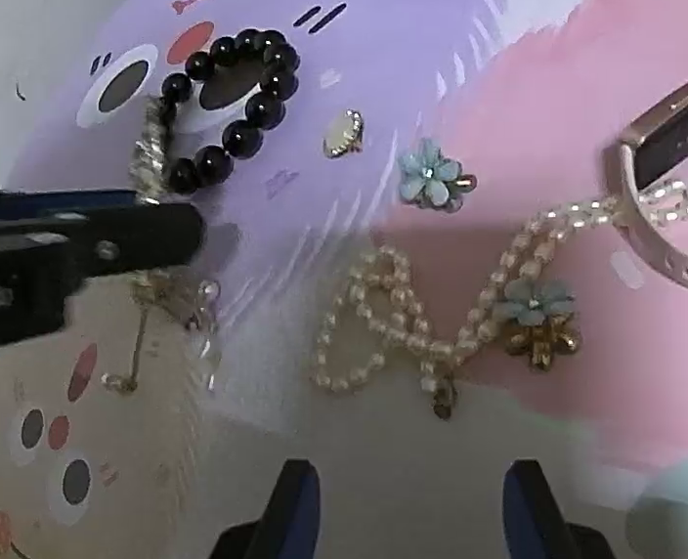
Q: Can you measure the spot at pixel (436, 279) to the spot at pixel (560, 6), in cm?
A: approx. 12.5 cm
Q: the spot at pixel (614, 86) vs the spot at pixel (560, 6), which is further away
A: the spot at pixel (560, 6)
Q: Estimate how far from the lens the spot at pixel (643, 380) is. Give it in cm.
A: approx. 13.5 cm
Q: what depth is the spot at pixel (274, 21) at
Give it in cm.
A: approx. 28.8 cm
